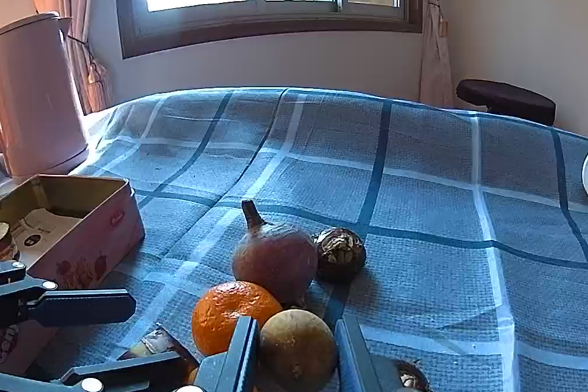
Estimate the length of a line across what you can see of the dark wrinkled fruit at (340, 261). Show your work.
Actual size ≈ 3.8 cm
Opposite edges: (338, 227), (343, 284)
Apparent size = sqrt((343 - 338)^2 + (284 - 227)^2) = 57 px
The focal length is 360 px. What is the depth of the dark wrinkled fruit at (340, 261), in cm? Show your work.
Distance from the camera = focal length * actual size / apparent size = 360 * 3.8 / 57 = 24.0 cm
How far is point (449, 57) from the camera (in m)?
2.028
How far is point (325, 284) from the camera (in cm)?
22.8
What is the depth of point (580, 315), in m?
0.184
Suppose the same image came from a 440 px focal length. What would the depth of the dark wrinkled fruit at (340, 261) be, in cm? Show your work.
Distance from the camera = focal length * actual size / apparent size = 440 * 3.8 / 57 = 29.3 cm
